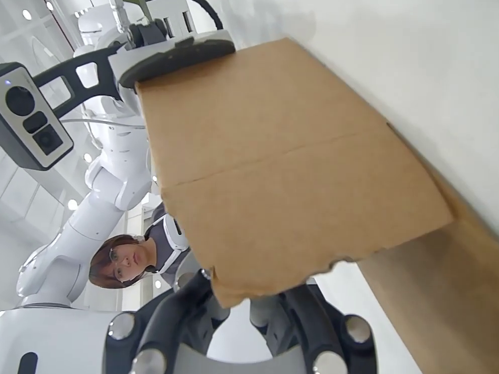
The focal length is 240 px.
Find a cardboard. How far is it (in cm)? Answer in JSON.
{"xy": [283, 176], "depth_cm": 7.4}
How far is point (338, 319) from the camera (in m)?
0.071
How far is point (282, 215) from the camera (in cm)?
6.8
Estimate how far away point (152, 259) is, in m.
0.932
